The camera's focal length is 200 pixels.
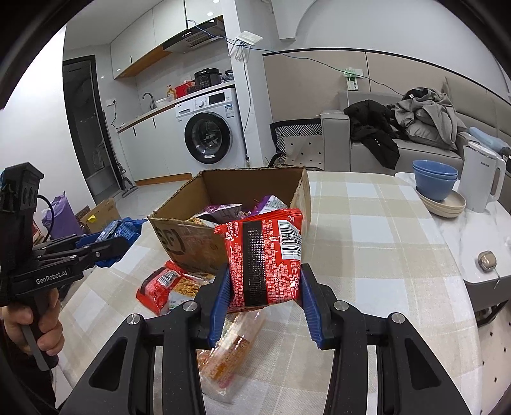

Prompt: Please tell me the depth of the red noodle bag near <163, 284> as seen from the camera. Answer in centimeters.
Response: It's 24.9 centimeters away.

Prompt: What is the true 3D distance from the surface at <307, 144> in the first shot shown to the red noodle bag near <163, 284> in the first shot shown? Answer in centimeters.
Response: Straight line: 207.7 centimeters.

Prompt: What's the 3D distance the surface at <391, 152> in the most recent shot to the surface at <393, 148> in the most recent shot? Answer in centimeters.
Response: Around 4.0 centimeters, point to point.

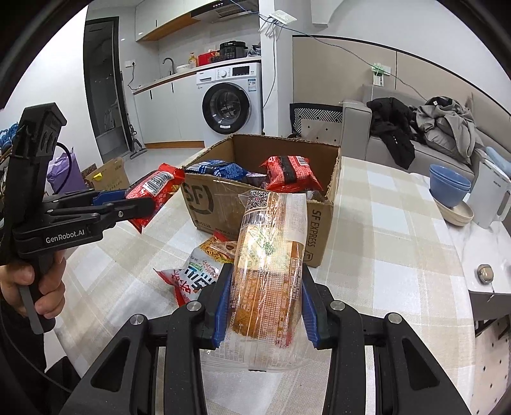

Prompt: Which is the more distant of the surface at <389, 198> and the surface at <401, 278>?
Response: I'd go with the surface at <389, 198>.

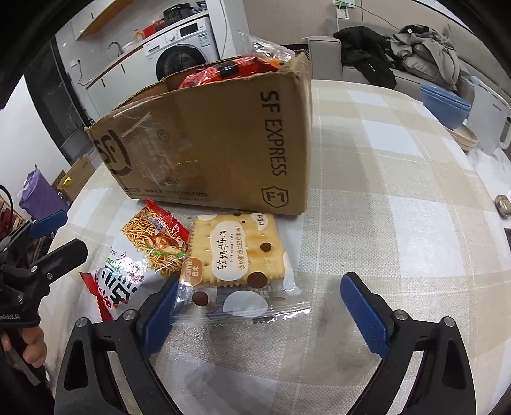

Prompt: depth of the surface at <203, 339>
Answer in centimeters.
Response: Somewhere near 11.6 centimeters.

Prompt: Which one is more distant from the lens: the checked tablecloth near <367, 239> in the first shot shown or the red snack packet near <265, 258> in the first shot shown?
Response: The checked tablecloth is deeper.

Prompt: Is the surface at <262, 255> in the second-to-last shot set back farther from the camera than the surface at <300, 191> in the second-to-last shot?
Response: No

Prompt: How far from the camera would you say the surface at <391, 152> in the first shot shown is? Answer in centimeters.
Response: Around 110.2 centimeters.

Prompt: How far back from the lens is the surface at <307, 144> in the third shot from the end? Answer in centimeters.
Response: Estimated at 199.7 centimeters.

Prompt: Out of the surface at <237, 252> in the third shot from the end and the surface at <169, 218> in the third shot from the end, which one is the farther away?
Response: The surface at <169, 218> in the third shot from the end is the farther one.

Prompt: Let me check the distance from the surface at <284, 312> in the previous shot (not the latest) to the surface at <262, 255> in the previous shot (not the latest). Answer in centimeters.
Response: 3.5 centimeters or so.

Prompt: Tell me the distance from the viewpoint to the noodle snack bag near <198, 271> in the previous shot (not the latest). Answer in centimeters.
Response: 21.1 centimeters.

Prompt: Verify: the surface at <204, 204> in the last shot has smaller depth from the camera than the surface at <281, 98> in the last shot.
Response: No

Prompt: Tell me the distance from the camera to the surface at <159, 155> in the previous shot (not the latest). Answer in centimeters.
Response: Its depth is about 218.7 centimeters.

